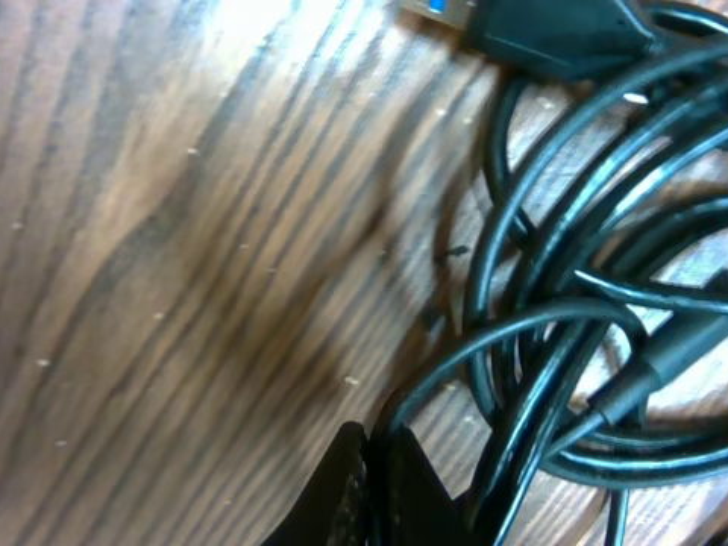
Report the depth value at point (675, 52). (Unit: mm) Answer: approx. 82 millimetres
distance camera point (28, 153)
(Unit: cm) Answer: approx. 9.4 centimetres
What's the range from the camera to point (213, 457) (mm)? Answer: approx. 115 millimetres
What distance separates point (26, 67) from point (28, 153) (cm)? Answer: approx. 1.5 centimetres
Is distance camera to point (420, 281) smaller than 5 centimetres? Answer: nope
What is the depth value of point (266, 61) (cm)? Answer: approx. 9.2 centimetres
